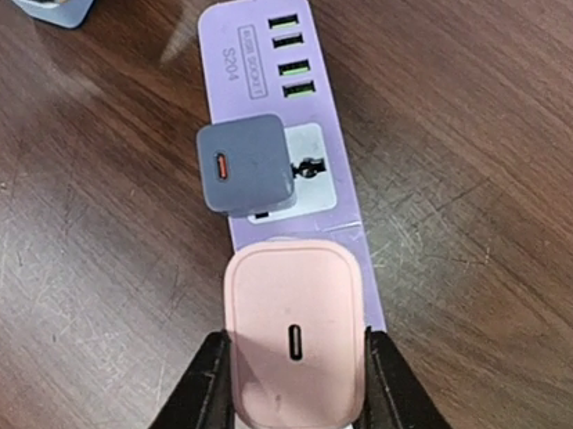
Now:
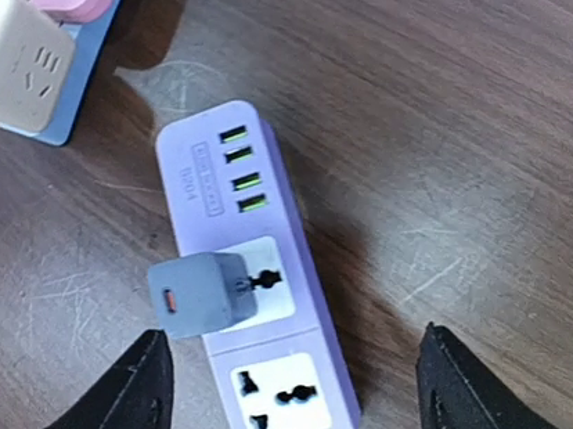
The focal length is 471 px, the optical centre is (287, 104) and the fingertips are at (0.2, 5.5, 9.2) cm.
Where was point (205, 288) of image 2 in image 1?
[264, 153]
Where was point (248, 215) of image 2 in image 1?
[293, 101]
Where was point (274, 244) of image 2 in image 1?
[320, 131]
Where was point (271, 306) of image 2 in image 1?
[311, 197]
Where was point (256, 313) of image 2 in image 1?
[295, 203]
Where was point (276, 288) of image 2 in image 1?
[317, 178]
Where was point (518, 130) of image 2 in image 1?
[539, 70]
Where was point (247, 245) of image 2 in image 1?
[290, 131]
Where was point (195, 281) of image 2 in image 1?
[254, 144]
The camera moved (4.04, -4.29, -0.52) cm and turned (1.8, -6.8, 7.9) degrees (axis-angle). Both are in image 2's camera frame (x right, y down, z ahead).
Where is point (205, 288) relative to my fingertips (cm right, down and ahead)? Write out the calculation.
In image 1: (264, 153)
Lens distortion: large, but it mostly cancels out here
With the camera's turn undone = (264, 153) rotated by (-1.8, 6.8, -7.9) degrees = (328, 167)
Parallax in x = 328 - 205 = 123 px
Pixels from centre = 328 - 287 = 41 px
Depth = (focal length · move right - pixels from centre · move ahead) / parallax = (471 · 4.04 - 41 · (-0.52)) / 123 = (1902.84 - (-21.32)) / 123 = 1924.16 / 123 = 15.6 cm
Right of the camera ≈ -2.9 cm
Down from the camera ≈ 6.5 cm
Offset = (right, down, depth) - fingertips = (-2.9, 6.5, 15.6) - (0.2, 5.5, 9.2) = (-3.1, 1.0, 6.4) cm
Between the fingers? no
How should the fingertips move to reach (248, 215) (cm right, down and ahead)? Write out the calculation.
In image 1: (293, 101)
Lens distortion: small
With the camera's turn undone = (293, 101) rotated by (-1.8, 6.8, -7.9) degrees = (350, 111)
Parallax in y = 111 - 215 = -104 px
Pixels from centre = 111 - 104 = 7 px
Depth = (focal length · move down - pixels from centre · move ahead) / parallax = (471 · (-4.29) - 7 · (-0.52)) / (-104) = (-2020.59 - (-3.64)) / (-104) = -2016.95 / (-104) = 19.4 cm
Right of the camera = (x - centre x) · depth / focal length = (248 - 287) · 19.4 / 471 = -1.6 cm
Down from the camera = (y - centre y) · depth / focal length = (215 - 104) · 19.4 / 471 = 4.6 cm
Offset = (right, down, depth) - fingertips = (-1.6, 4.6, 19.4) - (0.2, 5.5, 9.2) = (-1.8, -0.9, 10.2) cm
Between the fingers? no
